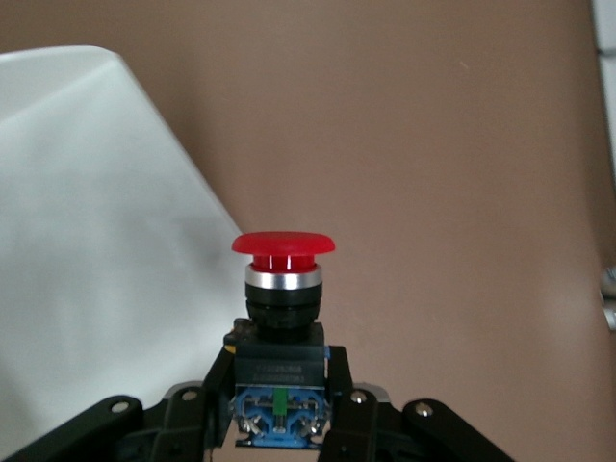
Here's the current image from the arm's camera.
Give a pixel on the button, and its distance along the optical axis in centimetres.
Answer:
(282,289), 13.9 centimetres
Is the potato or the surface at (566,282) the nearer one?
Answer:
potato not found
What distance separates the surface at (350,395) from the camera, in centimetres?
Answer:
11.7 centimetres
